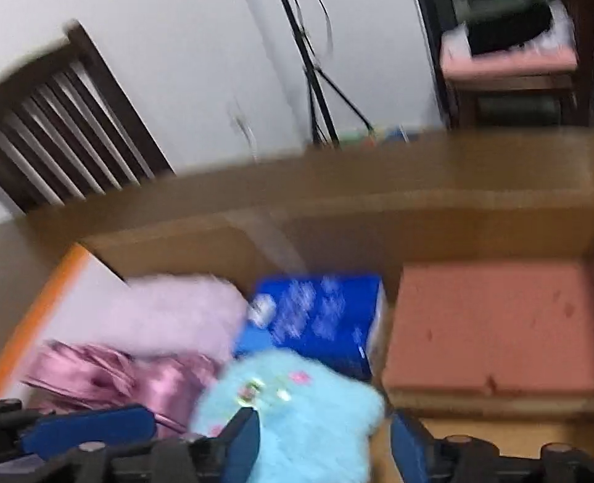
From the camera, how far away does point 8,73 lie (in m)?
0.719

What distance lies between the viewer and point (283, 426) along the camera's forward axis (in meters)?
0.181

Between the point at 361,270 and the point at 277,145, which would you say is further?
the point at 277,145

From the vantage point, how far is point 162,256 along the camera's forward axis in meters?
0.283

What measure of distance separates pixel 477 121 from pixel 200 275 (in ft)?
4.041

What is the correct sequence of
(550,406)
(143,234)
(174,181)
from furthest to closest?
1. (174,181)
2. (143,234)
3. (550,406)

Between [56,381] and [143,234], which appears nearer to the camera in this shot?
[56,381]

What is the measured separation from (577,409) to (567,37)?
4.118ft

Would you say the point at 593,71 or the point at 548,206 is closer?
the point at 548,206

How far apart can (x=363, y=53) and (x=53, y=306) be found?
1537 mm

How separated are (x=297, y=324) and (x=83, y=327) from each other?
15.4cm

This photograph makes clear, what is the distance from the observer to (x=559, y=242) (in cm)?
19.2

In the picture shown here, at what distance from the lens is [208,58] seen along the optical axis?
1372mm

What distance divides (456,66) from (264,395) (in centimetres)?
123.8

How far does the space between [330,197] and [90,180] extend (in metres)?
0.717

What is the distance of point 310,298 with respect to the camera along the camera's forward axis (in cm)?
24.6

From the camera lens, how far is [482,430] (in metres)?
0.179

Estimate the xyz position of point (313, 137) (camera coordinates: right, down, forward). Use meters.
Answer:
(0.059, -0.394, 1.716)

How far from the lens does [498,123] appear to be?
1.552 m

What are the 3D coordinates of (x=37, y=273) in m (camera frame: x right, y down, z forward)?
(-0.304, 0.027, 0.476)

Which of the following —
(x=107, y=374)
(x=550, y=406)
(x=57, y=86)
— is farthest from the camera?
(x=57, y=86)

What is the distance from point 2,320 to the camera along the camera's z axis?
432 millimetres

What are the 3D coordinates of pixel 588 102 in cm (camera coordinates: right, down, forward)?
(79.3, -42.3, 105.5)
